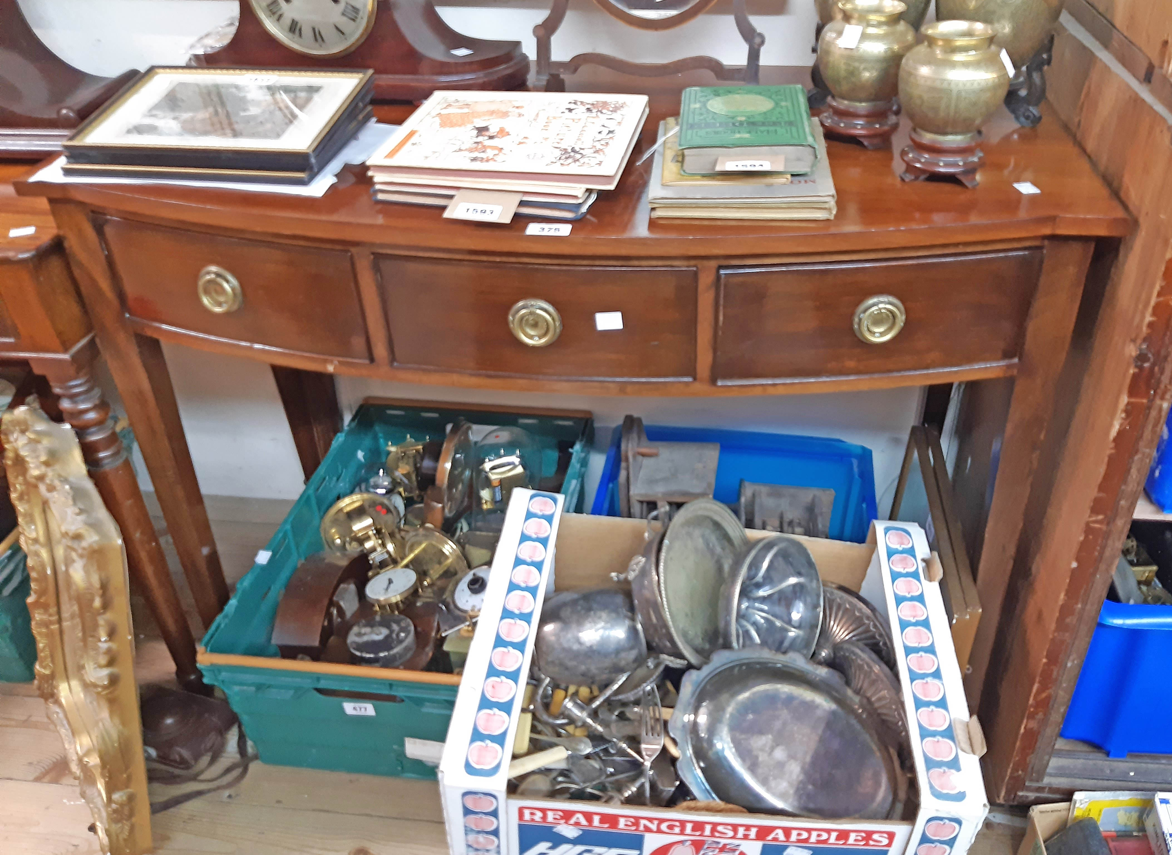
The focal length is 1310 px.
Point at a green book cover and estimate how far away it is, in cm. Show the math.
Pixel: (744, 116)
Edge pixels: (680, 117), (809, 116)
Apparent size = sqrt((809 - 680)^2 + (117 - 116)^2) = 129 px
Actual size ≈ 13.3 cm
Distance = focal length * actual size / apparent size = 1310 * 13.3 / 129 = 135.1 cm
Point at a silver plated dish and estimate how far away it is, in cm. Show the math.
Pixel: (781, 739)
Edge pixels: (680, 699), (898, 786)
Apparent size = sqrt((898 - 680)^2 + (786 - 699)^2) = 235 px
Actual size ≈ 23.6 cm
Distance = focal length * actual size / apparent size = 1310 * 23.6 / 235 = 131.6 cm
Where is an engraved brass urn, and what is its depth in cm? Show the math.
Pixel: (951, 97)
Edge pixels: (938, 174), (964, 21)
Apparent size = sqrt((964 - 938)^2 + (174 - 21)^2) = 155 px
Actual size ≈ 14.8 cm
Distance = focal length * actual size / apparent size = 1310 * 14.8 / 155 = 125.1 cm
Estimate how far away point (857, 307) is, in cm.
128.3
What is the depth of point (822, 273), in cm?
126.4
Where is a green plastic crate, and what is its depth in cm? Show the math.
Pixel: (322, 690)
Edge pixels: (266, 760), (470, 408)
Apparent size = sqrt((470 - 266)^2 + (760 - 408)^2) = 407 px
Actual size ≈ 51.6 cm
Distance = focal length * actual size / apparent size = 1310 * 51.6 / 407 = 166.1 cm
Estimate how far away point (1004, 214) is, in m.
1.228
